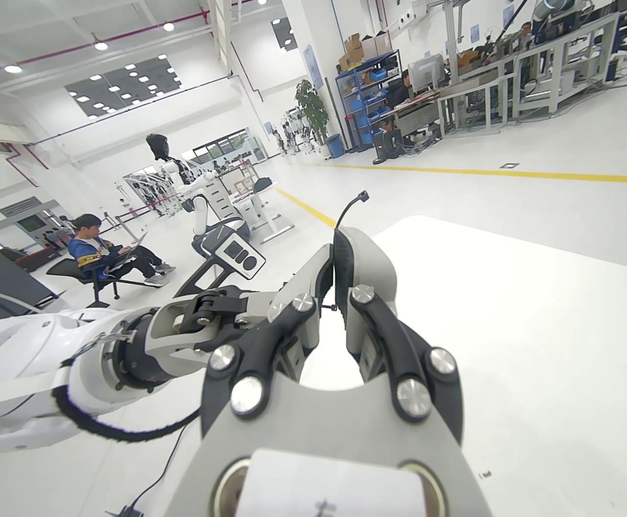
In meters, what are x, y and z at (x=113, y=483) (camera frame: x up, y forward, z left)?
(-1.108, 0.982, 1.002)

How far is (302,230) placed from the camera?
2.642 m

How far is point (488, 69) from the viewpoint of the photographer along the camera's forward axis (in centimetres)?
311.1

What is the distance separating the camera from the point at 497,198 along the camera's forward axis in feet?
6.054

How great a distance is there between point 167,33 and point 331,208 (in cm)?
634.4

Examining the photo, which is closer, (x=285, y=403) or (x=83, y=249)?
(x=285, y=403)

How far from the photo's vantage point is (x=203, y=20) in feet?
17.543

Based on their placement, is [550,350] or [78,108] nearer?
[550,350]

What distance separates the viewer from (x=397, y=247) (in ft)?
1.957

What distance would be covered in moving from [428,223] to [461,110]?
13.711ft

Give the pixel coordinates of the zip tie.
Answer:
(349, 208)

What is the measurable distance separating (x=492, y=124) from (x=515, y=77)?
1.897 ft

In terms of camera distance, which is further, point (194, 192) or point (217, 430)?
point (194, 192)

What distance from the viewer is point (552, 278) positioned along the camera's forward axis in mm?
373

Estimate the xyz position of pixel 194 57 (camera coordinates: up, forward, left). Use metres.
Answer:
(4.663, 5.521, 3.493)

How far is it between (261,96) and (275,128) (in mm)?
844

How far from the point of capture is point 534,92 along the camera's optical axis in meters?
3.146

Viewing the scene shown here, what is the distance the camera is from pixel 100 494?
0.963 m
